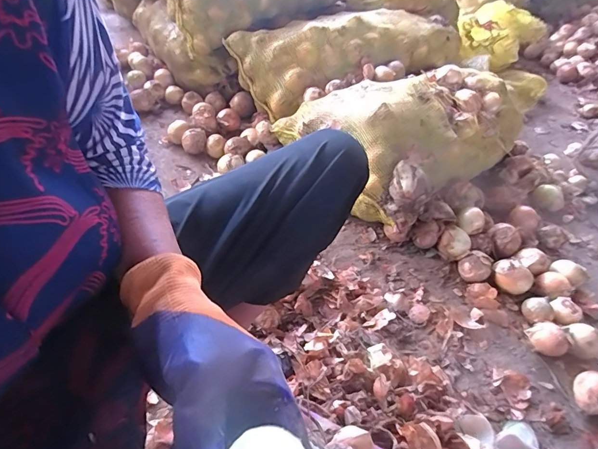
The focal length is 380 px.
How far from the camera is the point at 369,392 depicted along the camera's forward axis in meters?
0.621

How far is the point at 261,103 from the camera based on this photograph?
111.5 centimetres

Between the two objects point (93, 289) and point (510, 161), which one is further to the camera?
point (510, 161)

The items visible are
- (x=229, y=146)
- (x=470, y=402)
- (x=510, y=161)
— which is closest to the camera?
(x=470, y=402)

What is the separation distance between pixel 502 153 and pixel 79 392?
3.536 ft

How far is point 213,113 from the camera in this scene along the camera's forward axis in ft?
3.826

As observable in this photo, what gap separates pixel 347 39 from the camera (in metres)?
1.034

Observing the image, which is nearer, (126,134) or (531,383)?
(126,134)

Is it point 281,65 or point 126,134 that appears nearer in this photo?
point 126,134

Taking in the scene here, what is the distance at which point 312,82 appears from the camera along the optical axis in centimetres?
103.9

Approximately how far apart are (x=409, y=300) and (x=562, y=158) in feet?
2.619

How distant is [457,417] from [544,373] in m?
0.232

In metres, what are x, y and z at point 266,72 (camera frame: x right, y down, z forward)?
(-0.092, -0.424, 1.053)

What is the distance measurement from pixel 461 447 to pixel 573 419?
0.234m

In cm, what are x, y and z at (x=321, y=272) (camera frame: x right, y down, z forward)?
(4.6, 10.0, 80.3)

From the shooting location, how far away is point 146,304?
10.25 inches

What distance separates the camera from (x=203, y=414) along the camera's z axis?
204mm

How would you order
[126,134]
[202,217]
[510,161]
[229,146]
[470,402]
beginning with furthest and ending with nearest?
[510,161] > [229,146] > [470,402] > [202,217] > [126,134]

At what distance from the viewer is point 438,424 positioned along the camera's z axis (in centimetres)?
58.7

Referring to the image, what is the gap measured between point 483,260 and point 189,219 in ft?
2.181

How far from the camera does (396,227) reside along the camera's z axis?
0.849m

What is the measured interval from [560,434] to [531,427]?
0.047 m

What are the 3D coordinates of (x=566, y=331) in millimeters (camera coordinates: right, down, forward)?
(494, 199, 737)
